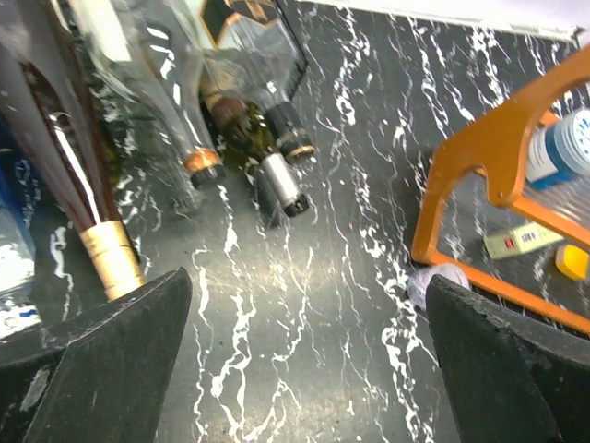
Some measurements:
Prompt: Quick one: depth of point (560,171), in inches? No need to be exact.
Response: ~15 inches

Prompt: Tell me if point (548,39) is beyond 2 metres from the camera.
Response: No

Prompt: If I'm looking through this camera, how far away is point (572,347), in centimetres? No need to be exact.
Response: ~7 centimetres

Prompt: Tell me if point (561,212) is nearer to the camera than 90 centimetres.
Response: Yes

